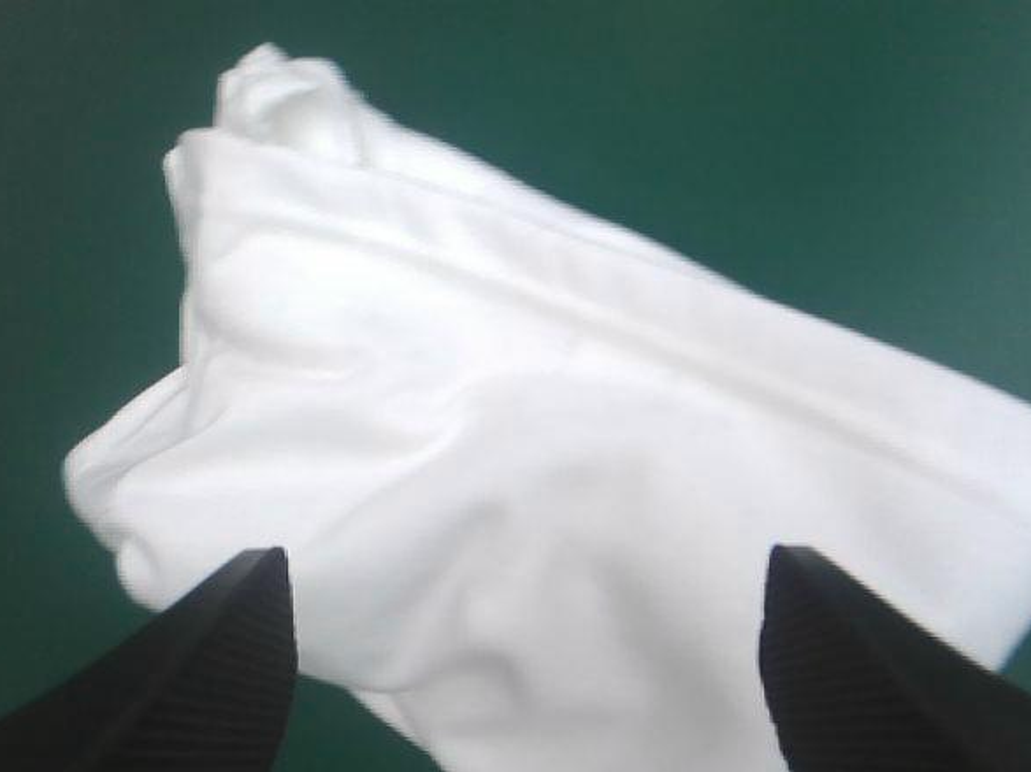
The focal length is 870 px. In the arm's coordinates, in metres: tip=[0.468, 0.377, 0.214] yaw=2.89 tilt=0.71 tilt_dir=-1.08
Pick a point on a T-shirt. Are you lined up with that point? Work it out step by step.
T-shirt: pixel (531, 421)
Going straight down, the gripper lands at: (745, 567)
Error right in the image ≈ -0.059 m
Error up in the image ≈ 0.038 m
Image right, in the arm's axes = (cos(yaw), sin(yaw)) = (cos(2.89), sin(2.89)) = (-0.969, 0.249)
Image up, in the arm's axes = (-sin(yaw), cos(yaw)) = (-0.249, -0.969)
Move = error right × image right + error up × image up = -0.059 × (-0.969, 0.249) + 0.038 × (-0.249, -0.969) = (0.048, -0.052) m
Target = tip + move = (0.468, 0.377) + (0.048, -0.052) = (0.516, 0.325) m
Length of the move = √(0.048² + (-0.052)²) = 0.071 m
Lined up (within 0.02 m)? 0.071 ≥ 0.02, so no
